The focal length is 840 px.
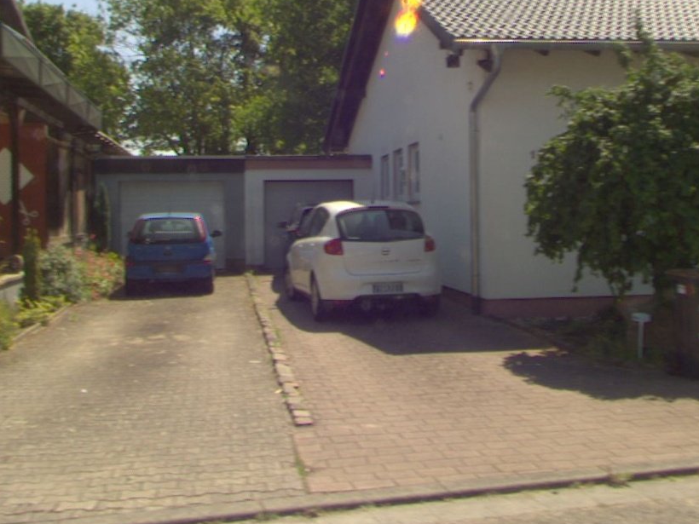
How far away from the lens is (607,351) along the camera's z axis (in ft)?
27.9

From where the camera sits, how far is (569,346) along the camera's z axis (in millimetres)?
9020

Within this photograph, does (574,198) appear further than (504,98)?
No

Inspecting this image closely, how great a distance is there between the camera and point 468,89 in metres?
12.1

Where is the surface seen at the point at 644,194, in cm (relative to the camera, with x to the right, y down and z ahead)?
(269, -59, 763)

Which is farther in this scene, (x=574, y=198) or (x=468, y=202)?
(x=468, y=202)

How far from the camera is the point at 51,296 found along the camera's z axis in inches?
515

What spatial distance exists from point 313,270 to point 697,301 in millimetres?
5533

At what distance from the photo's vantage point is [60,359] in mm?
8849

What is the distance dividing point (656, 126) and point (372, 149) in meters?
12.9

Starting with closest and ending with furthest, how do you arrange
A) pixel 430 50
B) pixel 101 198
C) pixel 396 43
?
pixel 430 50 < pixel 396 43 < pixel 101 198

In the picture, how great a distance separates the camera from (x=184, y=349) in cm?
936

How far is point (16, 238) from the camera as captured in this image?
12908 mm

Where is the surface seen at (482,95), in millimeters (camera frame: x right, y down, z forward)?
(1787, -2157, 11142)

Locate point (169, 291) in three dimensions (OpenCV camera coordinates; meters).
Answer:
(-3.39, 0.52, 15.82)

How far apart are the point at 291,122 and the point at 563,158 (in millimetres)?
26832

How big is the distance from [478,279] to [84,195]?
9.72 metres

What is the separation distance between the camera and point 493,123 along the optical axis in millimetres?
11432

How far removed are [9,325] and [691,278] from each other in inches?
279

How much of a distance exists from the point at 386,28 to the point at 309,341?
1017cm

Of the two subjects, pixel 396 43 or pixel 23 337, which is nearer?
pixel 23 337

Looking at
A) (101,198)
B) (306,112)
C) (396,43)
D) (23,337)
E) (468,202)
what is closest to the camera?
(23,337)

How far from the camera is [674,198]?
7715 mm
